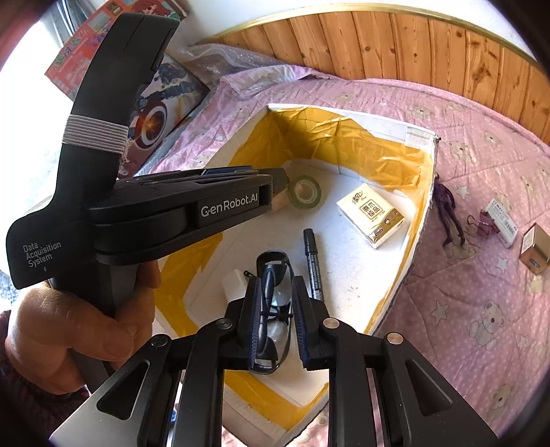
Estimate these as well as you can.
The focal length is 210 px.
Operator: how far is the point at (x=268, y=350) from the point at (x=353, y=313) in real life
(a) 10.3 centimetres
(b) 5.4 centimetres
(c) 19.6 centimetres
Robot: (a)
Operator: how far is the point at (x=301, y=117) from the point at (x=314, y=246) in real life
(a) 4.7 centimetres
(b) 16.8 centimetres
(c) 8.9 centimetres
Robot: (b)
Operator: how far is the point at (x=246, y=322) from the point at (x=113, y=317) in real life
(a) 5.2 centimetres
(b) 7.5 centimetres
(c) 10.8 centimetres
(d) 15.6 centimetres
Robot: (b)
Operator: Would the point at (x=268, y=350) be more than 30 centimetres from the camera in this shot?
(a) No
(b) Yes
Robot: (a)
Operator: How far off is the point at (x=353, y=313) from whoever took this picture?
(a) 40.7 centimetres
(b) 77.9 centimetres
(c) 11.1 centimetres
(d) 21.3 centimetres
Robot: (d)
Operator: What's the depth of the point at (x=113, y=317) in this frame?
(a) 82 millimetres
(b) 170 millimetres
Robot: (a)
